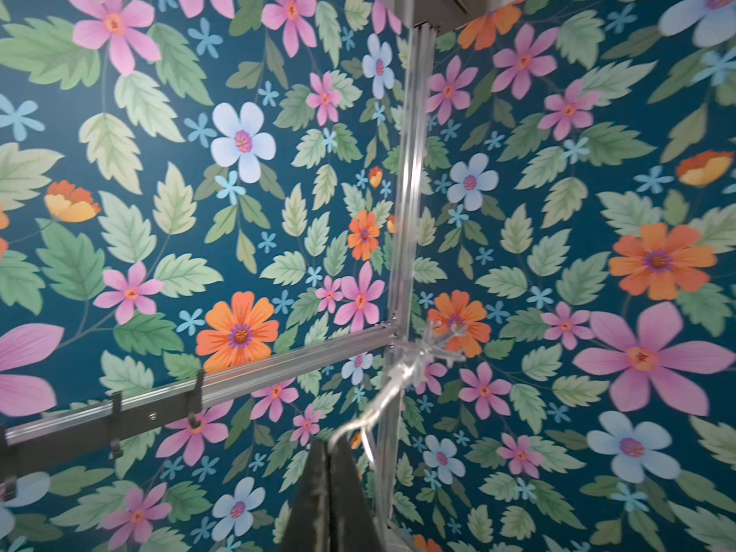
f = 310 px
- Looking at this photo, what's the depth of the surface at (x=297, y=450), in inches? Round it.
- Estimated at 21 in.
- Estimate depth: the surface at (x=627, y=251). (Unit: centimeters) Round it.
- Roughly 44 cm.
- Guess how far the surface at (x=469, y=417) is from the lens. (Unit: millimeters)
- Its depth is about 602 mm.
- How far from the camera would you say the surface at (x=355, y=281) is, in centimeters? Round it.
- Roughly 57 cm.
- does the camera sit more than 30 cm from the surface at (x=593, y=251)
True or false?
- True.
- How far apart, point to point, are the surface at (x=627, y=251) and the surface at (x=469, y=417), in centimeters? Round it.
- Just about 35 cm.
